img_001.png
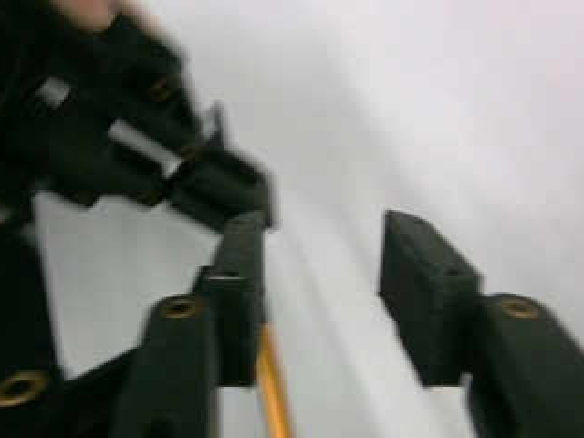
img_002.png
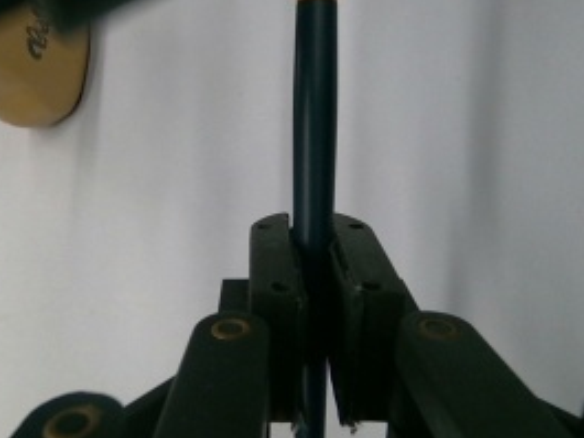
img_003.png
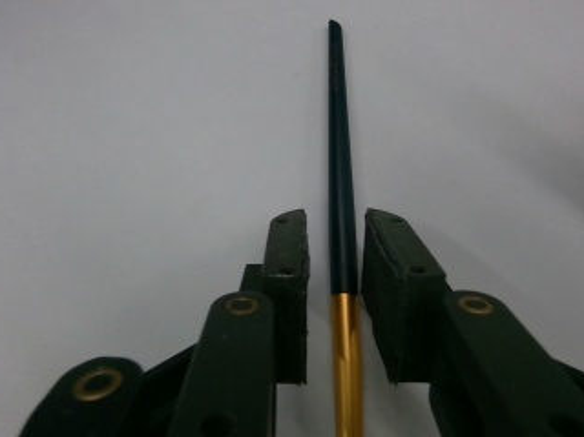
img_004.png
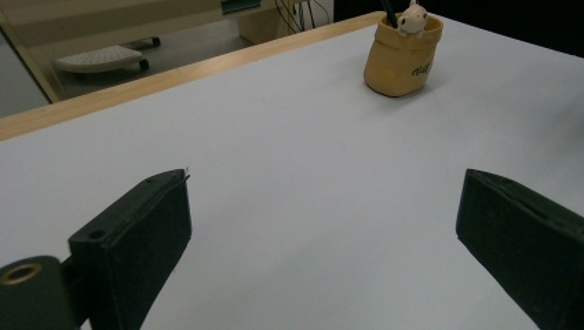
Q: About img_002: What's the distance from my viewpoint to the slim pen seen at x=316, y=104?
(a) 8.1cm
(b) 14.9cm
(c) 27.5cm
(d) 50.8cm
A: (a) 8.1cm
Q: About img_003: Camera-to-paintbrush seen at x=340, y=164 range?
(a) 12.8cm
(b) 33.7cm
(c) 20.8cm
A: (a) 12.8cm
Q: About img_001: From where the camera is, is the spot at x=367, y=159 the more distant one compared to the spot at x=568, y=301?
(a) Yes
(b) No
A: (a) Yes
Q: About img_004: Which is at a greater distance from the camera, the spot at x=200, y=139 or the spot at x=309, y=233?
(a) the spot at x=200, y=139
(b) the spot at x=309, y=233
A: (a) the spot at x=200, y=139
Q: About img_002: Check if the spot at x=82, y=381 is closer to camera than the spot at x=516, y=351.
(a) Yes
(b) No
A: (b) No
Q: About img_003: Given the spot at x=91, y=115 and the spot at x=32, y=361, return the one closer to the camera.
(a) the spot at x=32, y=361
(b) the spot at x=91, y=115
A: (a) the spot at x=32, y=361
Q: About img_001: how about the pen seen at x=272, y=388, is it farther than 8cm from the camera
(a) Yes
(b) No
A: (a) Yes
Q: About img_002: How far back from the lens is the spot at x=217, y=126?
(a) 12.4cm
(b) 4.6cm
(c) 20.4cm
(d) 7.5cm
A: (c) 20.4cm
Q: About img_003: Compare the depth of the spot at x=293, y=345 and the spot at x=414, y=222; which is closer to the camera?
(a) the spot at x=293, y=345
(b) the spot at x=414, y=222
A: (a) the spot at x=293, y=345
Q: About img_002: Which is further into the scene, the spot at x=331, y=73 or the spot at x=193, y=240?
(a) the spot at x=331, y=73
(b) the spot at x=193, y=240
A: (b) the spot at x=193, y=240
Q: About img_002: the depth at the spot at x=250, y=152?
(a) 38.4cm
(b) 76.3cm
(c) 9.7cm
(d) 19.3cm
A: (d) 19.3cm
